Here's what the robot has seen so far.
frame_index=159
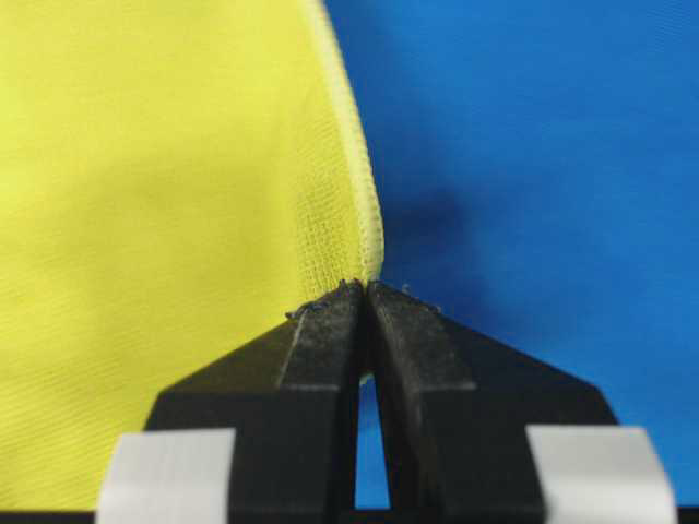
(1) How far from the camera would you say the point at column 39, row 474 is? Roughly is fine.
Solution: 7 in.
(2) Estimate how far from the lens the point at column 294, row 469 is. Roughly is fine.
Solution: 3 in.
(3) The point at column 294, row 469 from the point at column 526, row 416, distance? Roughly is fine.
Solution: 1 in.
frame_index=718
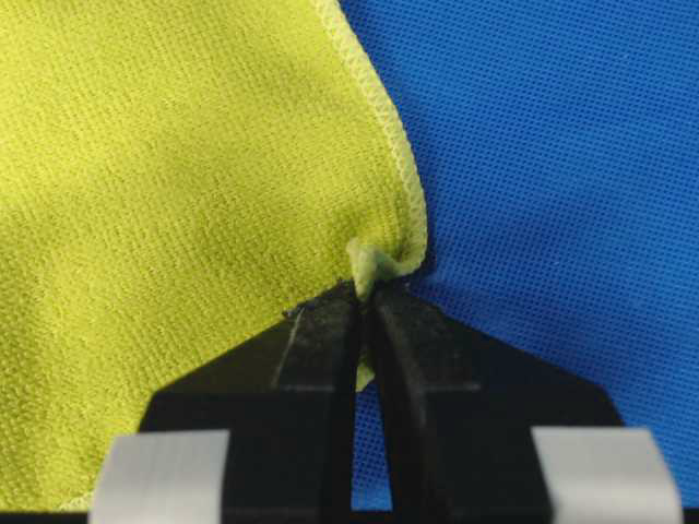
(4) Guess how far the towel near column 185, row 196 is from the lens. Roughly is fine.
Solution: 6 in.
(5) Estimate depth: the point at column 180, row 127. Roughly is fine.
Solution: 6 in.
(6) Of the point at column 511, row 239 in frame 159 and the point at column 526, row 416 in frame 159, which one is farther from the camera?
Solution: The point at column 511, row 239 in frame 159.
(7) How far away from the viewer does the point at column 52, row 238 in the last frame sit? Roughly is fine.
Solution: 6 in.
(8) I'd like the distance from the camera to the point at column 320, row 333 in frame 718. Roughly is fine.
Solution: 5 in.
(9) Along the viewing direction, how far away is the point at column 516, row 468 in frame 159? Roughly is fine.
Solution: 3 in.
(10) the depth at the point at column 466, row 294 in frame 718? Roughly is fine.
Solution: 7 in.
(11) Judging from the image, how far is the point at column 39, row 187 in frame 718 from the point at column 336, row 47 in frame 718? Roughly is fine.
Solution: 3 in.
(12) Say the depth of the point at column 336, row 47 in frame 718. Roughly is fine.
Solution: 7 in.
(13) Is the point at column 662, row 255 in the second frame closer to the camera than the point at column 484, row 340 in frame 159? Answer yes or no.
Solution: No.
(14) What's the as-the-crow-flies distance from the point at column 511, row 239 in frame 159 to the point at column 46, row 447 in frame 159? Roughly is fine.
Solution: 6 in.
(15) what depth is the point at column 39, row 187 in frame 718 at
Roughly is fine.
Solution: 6 in.
